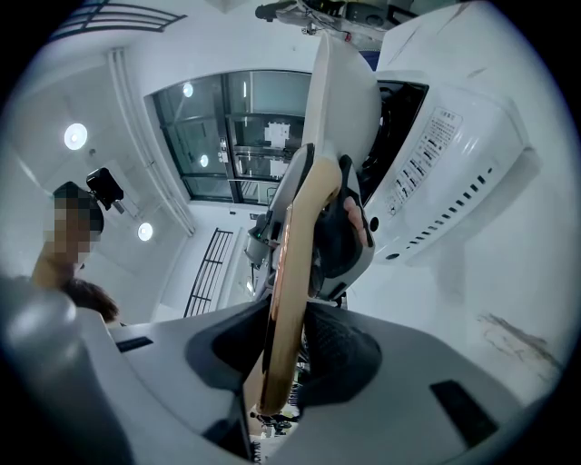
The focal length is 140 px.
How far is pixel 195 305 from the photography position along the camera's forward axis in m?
3.429

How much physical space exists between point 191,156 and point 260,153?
2.016 metres

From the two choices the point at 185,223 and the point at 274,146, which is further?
the point at 185,223

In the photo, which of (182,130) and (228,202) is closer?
(182,130)

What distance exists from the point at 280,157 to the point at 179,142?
9.114 feet

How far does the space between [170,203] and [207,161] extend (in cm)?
183.8

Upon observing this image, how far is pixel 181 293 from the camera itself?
138.91 inches

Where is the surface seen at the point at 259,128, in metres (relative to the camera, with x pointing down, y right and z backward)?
(-2.276, -0.610, -2.473)

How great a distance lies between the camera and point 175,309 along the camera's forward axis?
3249 mm

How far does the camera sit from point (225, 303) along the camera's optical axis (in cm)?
360.7

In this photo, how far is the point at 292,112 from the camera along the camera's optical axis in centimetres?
217.6

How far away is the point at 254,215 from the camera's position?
433.1 centimetres

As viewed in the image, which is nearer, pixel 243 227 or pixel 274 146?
pixel 274 146

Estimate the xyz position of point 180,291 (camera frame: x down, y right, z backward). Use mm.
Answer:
(1827, -3442, -3548)

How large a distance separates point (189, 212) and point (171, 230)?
1172 mm

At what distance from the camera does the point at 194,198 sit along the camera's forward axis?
4226 millimetres

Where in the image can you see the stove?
[446,181]

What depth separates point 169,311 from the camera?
317.4cm
